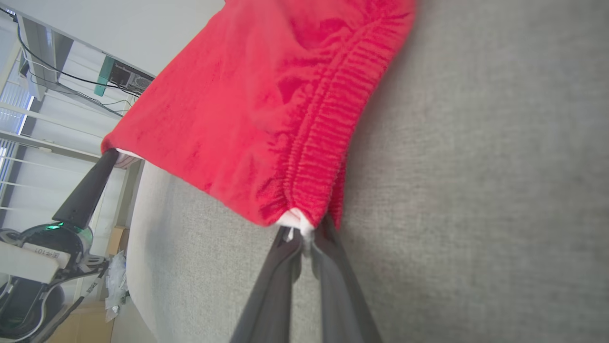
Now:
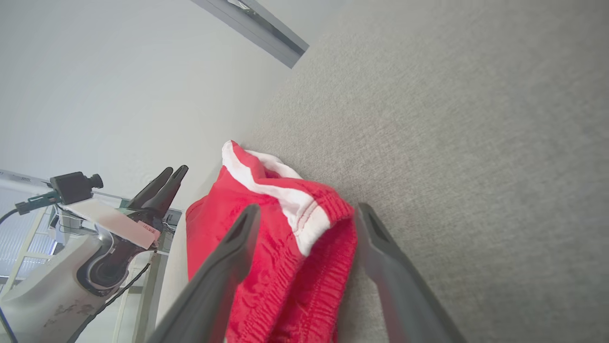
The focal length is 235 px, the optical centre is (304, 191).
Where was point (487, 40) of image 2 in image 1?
out of view
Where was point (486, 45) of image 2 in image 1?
out of view
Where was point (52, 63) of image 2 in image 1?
out of view
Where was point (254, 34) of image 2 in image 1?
out of view
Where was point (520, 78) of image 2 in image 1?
out of view
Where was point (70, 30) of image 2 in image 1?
out of view
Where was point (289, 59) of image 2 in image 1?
out of view
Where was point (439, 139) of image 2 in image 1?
out of view
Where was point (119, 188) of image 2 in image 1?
[100, 38]
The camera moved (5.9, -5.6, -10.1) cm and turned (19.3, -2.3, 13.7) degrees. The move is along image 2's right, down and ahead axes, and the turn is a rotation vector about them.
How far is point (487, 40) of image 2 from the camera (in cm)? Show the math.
Match in image 1: out of view, so can't triangulate
Estimated depth ≈ 10.9 cm
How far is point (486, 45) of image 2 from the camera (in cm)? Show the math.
Match in image 1: out of view, so can't triangulate
Estimated depth ≈ 10.9 cm
